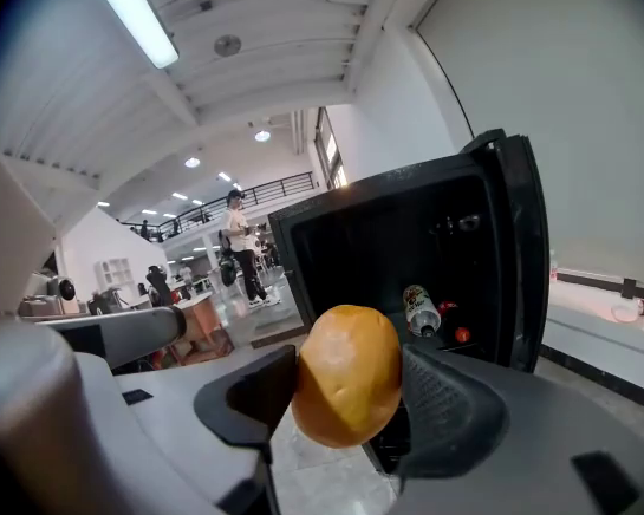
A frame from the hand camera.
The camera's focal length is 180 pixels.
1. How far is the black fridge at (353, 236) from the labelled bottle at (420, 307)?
0.31 m.
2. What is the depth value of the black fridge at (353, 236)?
0.60 m.
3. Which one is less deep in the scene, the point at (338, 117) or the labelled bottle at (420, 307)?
The labelled bottle at (420, 307).
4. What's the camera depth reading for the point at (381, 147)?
1.92 m.
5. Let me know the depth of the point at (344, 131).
2.85 m.
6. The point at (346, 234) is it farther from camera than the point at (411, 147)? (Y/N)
N.
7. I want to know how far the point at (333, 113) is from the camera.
3.05 m.
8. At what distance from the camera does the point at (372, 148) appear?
2.12 m.
